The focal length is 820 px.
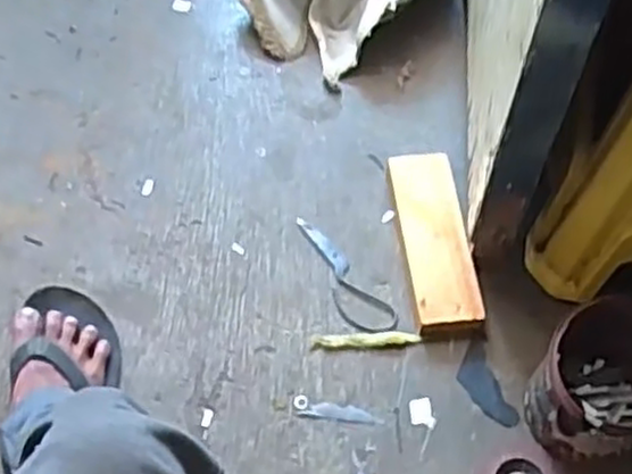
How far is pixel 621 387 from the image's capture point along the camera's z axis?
2.968ft

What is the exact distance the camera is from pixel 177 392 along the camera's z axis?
3.048ft

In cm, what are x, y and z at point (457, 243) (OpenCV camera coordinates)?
(17.1, 0.9, 99.6)

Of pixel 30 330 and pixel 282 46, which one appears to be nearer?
pixel 30 330

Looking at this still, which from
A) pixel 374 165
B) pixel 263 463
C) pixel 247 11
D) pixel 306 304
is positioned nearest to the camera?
pixel 263 463

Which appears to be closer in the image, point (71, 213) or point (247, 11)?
point (71, 213)

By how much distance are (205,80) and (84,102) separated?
0.167m

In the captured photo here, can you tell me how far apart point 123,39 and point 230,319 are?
475 millimetres

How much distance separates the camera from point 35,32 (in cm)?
121.0

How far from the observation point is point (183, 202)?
1061 mm

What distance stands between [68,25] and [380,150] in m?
0.489

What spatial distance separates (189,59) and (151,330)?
42.2cm

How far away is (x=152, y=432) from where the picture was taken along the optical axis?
47.0 centimetres

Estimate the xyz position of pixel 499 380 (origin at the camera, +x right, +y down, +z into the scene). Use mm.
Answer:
(213, 166, 942)

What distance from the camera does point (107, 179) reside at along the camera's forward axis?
1085mm

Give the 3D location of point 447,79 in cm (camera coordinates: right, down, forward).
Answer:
(18.0, -21.5, 114.8)

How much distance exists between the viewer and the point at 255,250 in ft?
3.370

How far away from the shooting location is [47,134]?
3.653 feet

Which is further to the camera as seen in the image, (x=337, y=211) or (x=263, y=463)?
(x=337, y=211)

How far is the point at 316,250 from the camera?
3.373ft

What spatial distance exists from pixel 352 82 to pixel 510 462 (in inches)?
22.11

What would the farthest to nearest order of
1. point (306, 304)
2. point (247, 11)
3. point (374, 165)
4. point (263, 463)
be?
point (247, 11) → point (374, 165) → point (306, 304) → point (263, 463)

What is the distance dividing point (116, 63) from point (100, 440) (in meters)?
0.839
